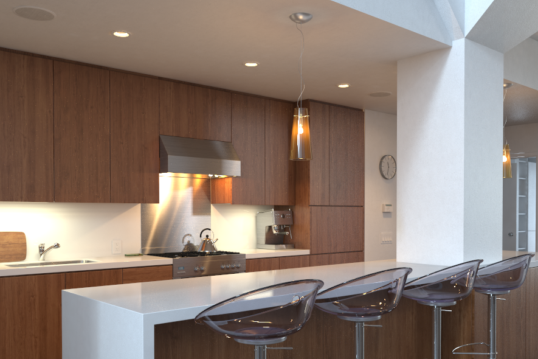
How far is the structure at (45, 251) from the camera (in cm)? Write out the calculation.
Endpoints: (38, 246), (60, 246)
True size ≈ 17.8 cm
Apparent size = 60 - 38 = 22 px
Focal length ≈ 540 px
Depth = focal length × true size / apparent size = 540 × 17.8 / 22 = 436.9 cm
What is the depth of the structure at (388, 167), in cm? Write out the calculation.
Endpoints: (387, 154), (387, 179)
True size ≈ 30.8 cm
Apparent size = 179 - 154 = 25 px
Depth = focal length × true size / apparent size = 540 × 30.8 / 25 = 665.3 cm
